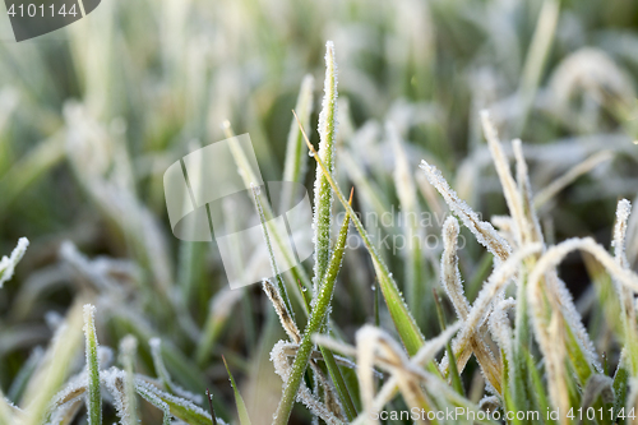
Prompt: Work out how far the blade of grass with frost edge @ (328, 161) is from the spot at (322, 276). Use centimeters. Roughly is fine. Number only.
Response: 3

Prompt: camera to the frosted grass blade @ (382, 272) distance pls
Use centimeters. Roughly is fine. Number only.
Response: 19

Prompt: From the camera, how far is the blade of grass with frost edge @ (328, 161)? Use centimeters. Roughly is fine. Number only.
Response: 19

